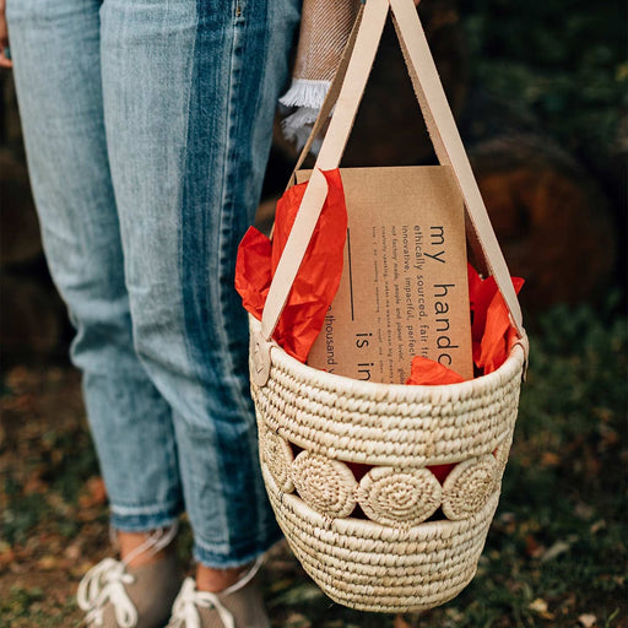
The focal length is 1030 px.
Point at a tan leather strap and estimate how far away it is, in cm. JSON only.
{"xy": [329, 96], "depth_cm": 108.7}
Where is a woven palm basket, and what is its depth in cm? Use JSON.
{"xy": [398, 491], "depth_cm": 99.6}
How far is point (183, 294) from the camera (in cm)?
118.3
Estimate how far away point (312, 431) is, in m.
1.010
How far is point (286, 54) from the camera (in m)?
1.142
